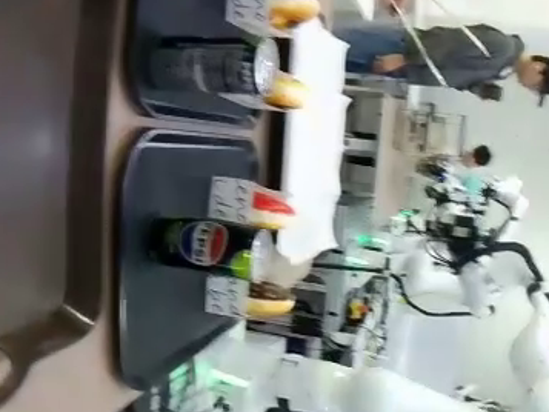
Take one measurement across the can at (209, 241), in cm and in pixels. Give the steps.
True size ≈ 5.2 cm
Edge pixels: (204, 270), (213, 220)
Size in pixels = √((213 - 204)² + (270 - 220)²) = 51 px
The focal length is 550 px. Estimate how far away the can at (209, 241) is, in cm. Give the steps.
Distance = focal length × true size / size in pixels = 550 × 5.2 / 51 = 56.1 cm
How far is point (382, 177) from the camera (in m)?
2.623
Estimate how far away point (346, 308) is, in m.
3.043
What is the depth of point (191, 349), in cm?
66.2
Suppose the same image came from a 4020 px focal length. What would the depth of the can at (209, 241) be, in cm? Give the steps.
Distance = focal length × true size / size in pixels = 4020 × 5.2 / 51 = 409.9 cm
